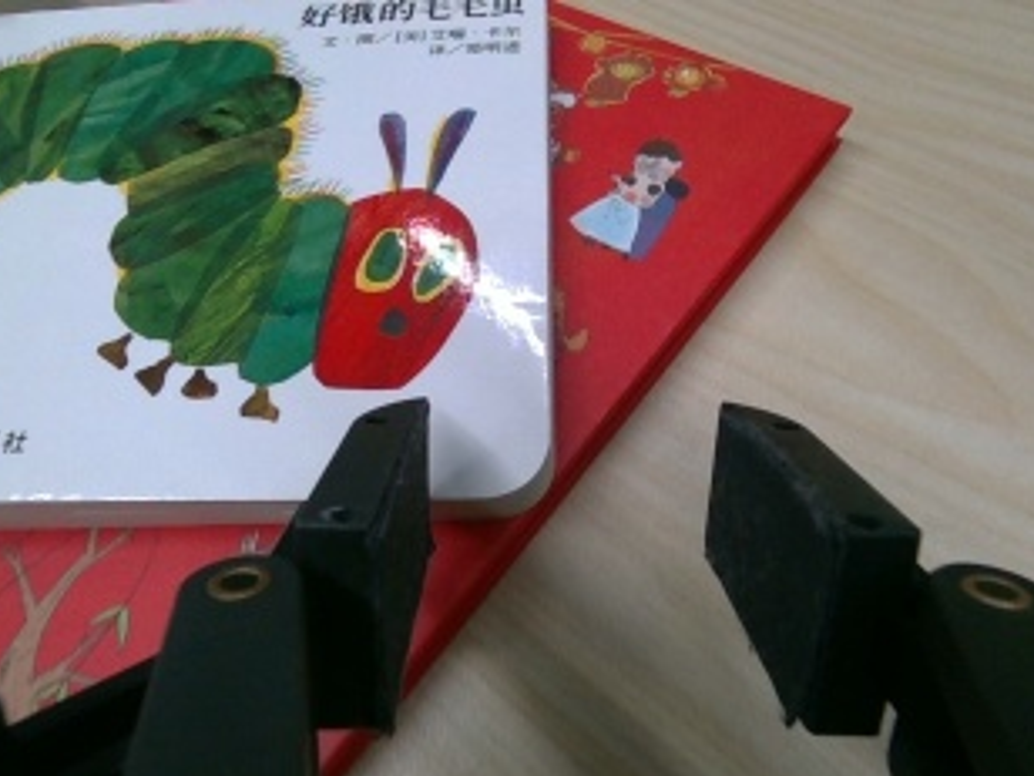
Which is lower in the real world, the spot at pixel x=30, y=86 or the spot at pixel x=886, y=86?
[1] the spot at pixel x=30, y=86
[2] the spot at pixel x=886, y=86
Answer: [2] the spot at pixel x=886, y=86
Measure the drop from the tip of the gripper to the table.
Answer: 2 cm.
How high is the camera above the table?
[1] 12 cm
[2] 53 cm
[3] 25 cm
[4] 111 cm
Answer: [1] 12 cm
